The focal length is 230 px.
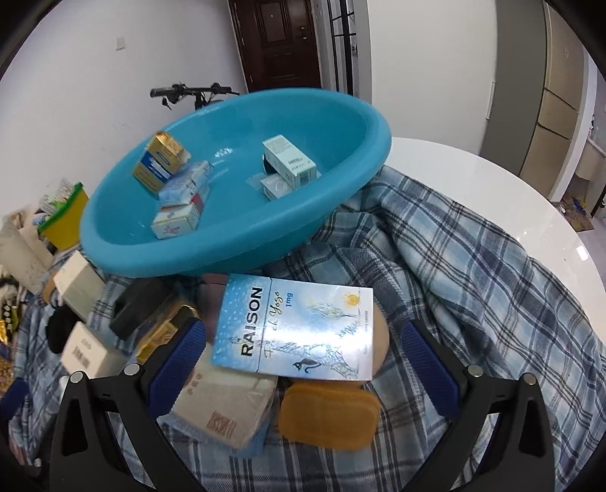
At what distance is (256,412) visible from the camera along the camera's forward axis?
10.7cm

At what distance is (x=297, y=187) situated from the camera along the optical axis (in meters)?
0.233

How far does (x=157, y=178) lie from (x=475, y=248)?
37.1 centimetres

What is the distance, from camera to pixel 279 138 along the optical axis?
0.845 ft

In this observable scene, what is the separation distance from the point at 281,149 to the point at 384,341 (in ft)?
0.720

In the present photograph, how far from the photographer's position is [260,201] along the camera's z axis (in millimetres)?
273

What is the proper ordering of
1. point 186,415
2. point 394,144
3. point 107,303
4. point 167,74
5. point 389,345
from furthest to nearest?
point 167,74, point 394,144, point 107,303, point 389,345, point 186,415

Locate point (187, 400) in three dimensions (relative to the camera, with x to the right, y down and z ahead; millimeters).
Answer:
(-69, 89, 107)

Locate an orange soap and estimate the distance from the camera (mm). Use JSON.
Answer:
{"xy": [328, 414], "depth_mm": 111}

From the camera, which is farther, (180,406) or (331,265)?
(331,265)

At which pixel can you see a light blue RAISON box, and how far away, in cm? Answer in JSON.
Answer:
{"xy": [295, 329], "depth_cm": 12.0}

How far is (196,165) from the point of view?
268mm

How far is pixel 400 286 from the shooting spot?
0.538 feet

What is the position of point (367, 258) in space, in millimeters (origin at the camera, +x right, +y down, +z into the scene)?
(49, 4, 172)

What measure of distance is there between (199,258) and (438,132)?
1.732 m

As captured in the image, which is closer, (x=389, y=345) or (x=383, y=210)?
(x=389, y=345)

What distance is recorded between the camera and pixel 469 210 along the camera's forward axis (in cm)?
20.4

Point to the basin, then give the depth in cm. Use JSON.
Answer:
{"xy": [189, 257], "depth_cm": 10.7}

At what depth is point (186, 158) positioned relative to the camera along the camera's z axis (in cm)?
24.2

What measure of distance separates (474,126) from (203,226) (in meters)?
1.851

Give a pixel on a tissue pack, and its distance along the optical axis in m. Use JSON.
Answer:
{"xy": [227, 405], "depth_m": 0.107}
